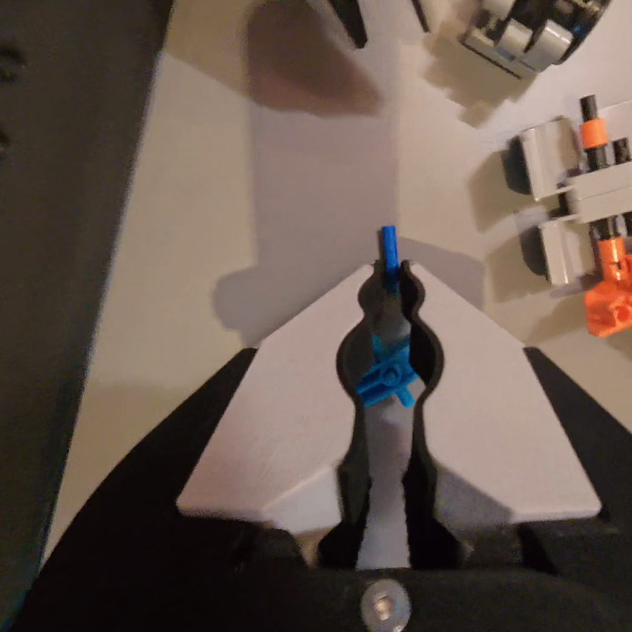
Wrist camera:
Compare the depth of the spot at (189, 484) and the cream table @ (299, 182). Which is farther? the cream table @ (299, 182)
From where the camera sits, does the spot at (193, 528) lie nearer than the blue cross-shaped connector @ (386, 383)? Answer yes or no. yes
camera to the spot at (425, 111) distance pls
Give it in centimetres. 14.1 centimetres
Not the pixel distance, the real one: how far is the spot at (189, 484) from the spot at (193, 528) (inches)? 0.3 inches
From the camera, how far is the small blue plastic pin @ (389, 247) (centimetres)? 14.4 centimetres
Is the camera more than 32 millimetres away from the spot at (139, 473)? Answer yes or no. yes
